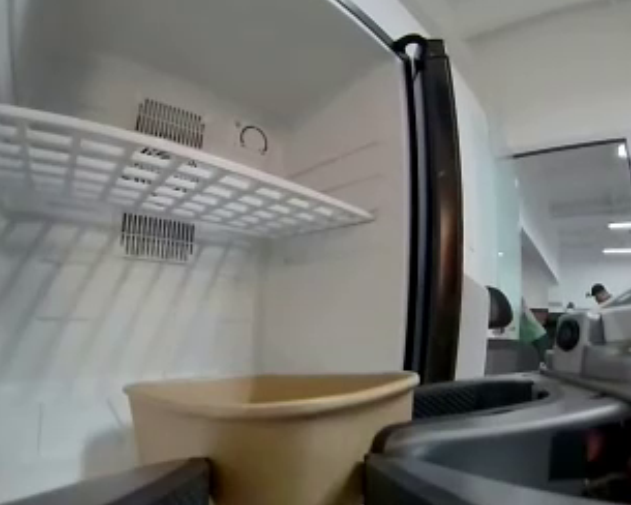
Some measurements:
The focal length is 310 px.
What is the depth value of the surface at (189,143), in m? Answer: 0.381 meters
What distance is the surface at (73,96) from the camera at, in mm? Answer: 281 millimeters
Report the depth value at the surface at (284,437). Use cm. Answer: 7.5 centimeters
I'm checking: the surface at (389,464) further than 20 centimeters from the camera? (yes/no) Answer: no
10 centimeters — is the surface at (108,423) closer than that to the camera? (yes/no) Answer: no
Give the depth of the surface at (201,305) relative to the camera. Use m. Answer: 0.370 meters
